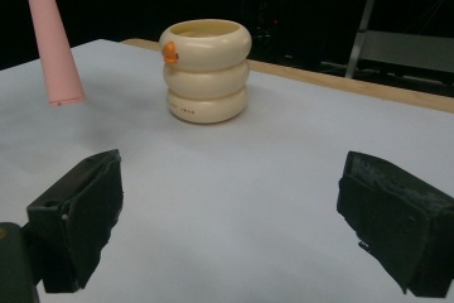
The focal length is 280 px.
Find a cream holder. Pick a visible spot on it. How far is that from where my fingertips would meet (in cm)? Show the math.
Where the fingertips would meet: at (224, 167), depth ≈ 11.2 cm
Cream holder: at (206, 46), depth ≈ 26.8 cm
Ahead = object depth − fingertip depth = 26.8 − 11.2 = 15.6 cm
Right of the fingertips ≈ -0.5 cm
Down from the fingertips ≈ -10.9 cm
Total distance = √(ahead² + right² + down²) = √(15.6² + (-0.5)² + (-10.9)²) = 19.0 cm
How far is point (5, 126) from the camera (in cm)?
34.6
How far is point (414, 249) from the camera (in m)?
0.064
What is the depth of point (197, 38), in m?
0.271
